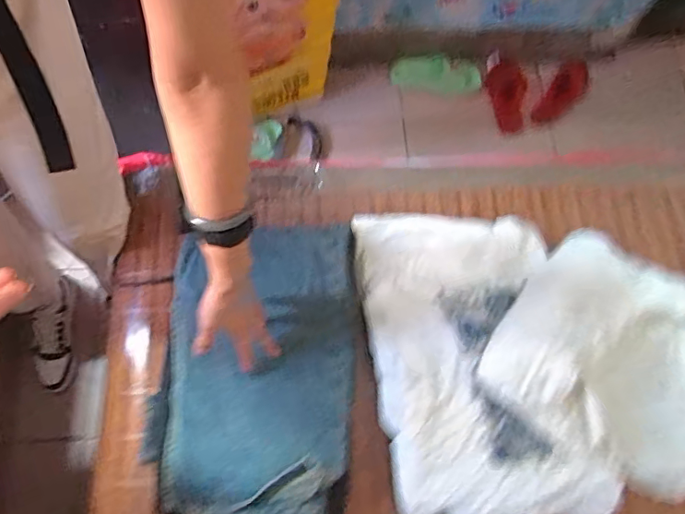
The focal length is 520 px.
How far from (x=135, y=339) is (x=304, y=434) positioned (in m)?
0.30

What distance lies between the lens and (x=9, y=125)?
50.8cm

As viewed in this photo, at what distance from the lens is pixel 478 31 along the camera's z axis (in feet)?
4.53

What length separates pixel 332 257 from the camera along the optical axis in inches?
31.79

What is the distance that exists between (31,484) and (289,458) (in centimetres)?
62.4

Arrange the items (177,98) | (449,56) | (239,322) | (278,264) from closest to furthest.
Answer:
(177,98) < (239,322) < (278,264) < (449,56)

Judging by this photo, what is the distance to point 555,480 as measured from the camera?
72.3 centimetres

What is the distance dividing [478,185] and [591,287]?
24.2cm

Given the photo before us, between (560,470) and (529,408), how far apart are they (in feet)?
0.30

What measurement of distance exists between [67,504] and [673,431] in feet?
3.41

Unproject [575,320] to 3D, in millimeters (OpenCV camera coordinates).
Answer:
(309, 86, 745)

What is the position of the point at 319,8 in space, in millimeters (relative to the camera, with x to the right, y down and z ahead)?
(-56, -535, 1117)

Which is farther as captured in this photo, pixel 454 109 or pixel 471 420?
pixel 454 109

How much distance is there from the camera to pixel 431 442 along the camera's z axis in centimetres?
72.6

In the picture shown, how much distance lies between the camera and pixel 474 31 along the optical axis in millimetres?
1390

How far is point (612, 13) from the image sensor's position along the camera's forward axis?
1392 mm

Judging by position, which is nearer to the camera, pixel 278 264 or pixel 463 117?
pixel 278 264

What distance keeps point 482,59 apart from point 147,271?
3.610 ft

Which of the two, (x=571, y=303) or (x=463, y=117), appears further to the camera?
(x=463, y=117)

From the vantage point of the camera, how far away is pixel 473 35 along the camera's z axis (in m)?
1.40

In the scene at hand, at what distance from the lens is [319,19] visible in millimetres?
1145

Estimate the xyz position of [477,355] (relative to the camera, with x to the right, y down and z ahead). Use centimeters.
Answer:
(18.0, 13.6, 74.3)

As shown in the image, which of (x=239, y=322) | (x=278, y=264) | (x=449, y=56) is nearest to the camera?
(x=239, y=322)
